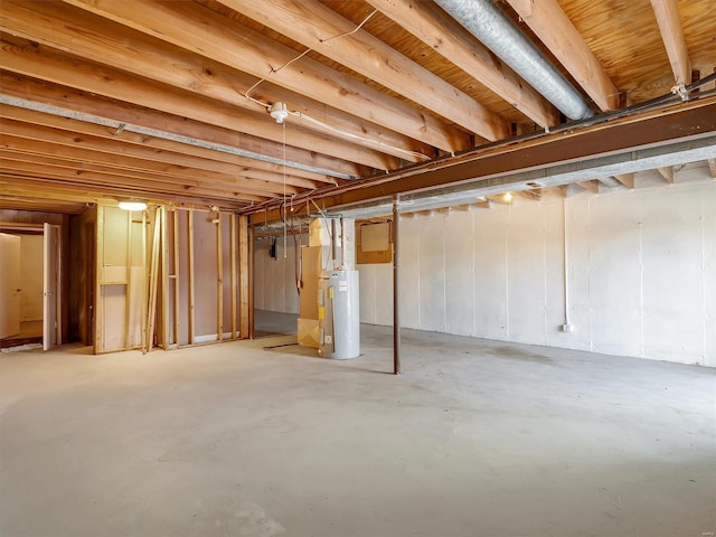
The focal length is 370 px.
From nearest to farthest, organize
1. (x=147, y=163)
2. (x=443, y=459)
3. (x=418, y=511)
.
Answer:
(x=418, y=511) < (x=443, y=459) < (x=147, y=163)

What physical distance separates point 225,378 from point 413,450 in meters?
2.38

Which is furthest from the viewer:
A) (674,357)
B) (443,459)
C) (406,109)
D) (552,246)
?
(552,246)

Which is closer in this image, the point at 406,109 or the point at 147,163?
the point at 406,109

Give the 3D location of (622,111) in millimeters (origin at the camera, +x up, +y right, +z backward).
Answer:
(1013, 1706, -2373)

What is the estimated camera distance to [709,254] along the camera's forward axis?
4.29m

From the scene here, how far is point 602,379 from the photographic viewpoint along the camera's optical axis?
3805mm

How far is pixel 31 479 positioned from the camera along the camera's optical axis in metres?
2.03

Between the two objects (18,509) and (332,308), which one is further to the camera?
(332,308)

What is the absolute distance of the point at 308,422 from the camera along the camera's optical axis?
109 inches

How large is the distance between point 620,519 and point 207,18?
9.81 feet

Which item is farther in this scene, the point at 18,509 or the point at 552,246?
the point at 552,246

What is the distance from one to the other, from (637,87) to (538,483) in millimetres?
2531

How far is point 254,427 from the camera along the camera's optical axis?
2676 mm

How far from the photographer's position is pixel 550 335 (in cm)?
552

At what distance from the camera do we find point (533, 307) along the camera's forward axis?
18.7ft

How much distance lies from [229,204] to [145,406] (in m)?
3.65

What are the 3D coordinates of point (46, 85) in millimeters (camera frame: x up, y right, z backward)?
(1135, -1933, -2283)

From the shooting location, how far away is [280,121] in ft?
8.13

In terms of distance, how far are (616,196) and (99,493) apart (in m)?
6.06

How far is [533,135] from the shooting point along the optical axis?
281 cm

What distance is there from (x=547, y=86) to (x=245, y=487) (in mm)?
2739

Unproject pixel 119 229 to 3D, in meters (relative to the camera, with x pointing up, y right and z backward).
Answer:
(0.56, -3.49, -5.37)
